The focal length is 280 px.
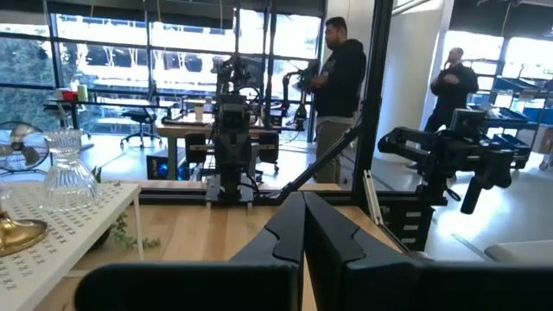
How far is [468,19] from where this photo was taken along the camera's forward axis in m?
4.120

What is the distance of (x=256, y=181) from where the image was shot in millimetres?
816

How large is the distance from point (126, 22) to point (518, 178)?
237.37 inches

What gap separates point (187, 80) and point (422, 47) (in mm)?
3235

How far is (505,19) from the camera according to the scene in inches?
163.65

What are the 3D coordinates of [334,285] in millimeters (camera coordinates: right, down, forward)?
(13, 30, 66)

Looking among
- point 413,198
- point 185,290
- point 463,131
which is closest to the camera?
point 185,290

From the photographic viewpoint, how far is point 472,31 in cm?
416.1

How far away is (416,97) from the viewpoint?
374.5 centimetres

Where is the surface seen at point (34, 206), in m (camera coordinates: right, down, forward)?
(-0.307, 0.061, 0.349)

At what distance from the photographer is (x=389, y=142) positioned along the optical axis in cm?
101.9

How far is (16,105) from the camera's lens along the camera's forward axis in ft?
12.027

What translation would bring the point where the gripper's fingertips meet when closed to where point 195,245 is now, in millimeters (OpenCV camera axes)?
(-177, 157, 453)

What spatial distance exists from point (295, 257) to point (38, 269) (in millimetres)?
281

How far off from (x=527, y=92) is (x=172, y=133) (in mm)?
4939

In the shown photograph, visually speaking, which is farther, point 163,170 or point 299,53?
point 299,53

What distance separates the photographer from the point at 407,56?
12.563 ft

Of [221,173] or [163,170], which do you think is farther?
[163,170]

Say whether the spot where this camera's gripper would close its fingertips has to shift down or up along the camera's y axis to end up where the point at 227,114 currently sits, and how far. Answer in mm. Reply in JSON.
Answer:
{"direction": "up", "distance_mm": 110}

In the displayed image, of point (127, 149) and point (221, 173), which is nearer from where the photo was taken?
point (221, 173)

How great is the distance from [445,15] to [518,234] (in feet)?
8.967

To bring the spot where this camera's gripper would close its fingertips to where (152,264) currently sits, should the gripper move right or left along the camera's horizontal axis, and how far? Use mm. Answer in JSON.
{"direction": "left", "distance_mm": 26}

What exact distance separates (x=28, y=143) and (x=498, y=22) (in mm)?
6645

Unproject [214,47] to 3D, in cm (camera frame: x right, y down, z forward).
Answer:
(-89.3, -155.1, 391.3)

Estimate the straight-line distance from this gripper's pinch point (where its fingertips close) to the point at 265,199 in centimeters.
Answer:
67.2

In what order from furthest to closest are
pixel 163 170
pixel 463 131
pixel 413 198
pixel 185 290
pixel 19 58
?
pixel 19 58 → pixel 163 170 → pixel 413 198 → pixel 463 131 → pixel 185 290

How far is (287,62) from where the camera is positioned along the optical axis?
3.802 meters
